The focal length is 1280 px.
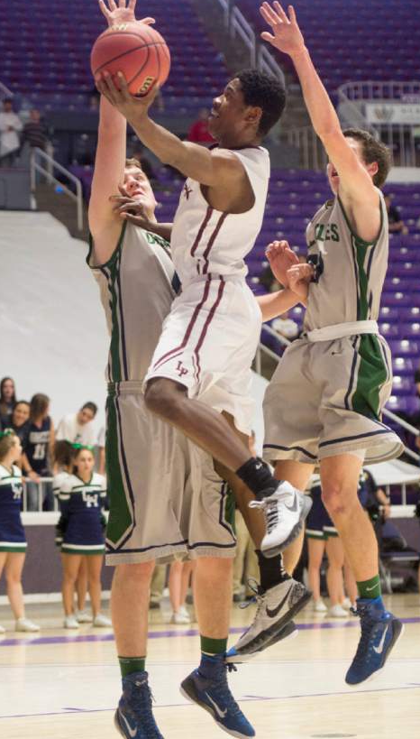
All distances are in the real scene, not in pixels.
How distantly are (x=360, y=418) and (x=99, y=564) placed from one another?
21.4ft

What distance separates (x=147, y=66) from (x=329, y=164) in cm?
134

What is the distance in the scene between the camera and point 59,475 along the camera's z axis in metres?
11.5

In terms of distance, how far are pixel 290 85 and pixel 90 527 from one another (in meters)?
14.3

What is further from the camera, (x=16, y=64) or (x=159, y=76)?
(x=16, y=64)

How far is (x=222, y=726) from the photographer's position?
4.99 m

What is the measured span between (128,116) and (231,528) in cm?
166

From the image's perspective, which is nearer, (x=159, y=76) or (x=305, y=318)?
(x=159, y=76)

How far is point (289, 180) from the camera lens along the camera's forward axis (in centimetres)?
2101

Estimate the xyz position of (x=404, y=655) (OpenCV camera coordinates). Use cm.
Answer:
(132, 194, 871)

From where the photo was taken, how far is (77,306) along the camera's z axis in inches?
693

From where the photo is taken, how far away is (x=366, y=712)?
5937 millimetres

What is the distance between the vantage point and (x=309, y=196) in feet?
67.0

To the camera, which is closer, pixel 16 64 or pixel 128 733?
pixel 128 733

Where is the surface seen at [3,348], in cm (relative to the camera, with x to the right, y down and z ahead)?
(-261, -26, 1615)

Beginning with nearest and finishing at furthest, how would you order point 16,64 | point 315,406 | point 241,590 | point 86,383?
1. point 315,406
2. point 241,590
3. point 86,383
4. point 16,64

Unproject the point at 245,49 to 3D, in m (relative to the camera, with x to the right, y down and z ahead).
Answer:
(0.66, -5.97, 23.90)

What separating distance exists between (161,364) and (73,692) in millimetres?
3131

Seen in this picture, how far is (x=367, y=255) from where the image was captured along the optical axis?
201 inches

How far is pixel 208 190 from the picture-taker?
4.61 metres

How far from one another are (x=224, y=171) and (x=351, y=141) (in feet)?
3.37

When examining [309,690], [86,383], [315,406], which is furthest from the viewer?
[86,383]

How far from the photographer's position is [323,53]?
23.9m
